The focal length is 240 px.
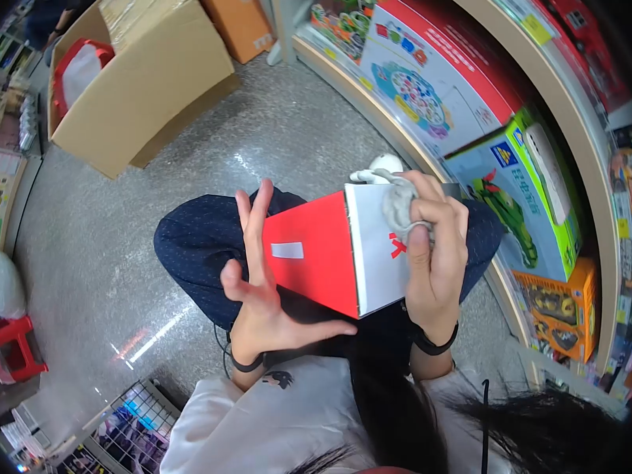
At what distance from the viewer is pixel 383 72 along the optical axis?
0.371 metres

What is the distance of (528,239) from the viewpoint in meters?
0.335

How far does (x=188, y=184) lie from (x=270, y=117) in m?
0.286

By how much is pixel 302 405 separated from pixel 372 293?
7.08 inches

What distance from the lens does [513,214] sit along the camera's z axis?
0.344 m

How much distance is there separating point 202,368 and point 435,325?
2.294 feet

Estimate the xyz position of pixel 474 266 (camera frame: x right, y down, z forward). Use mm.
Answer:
(289, 55, 370)

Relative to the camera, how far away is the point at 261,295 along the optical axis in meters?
0.181

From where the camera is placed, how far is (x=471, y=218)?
1.240 ft

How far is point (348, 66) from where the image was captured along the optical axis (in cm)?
43.0

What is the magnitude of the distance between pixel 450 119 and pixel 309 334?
0.389 meters

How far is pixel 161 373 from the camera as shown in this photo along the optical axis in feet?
1.973

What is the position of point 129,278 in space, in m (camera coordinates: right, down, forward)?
(-0.584, 0.133, 0.588)

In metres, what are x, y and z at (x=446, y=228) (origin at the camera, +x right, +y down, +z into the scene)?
(0.093, -0.006, 0.154)

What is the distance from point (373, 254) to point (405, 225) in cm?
3.2

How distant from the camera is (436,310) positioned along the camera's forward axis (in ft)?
0.586

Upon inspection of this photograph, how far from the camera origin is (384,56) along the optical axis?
1.072ft

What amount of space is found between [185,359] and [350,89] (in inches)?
35.36
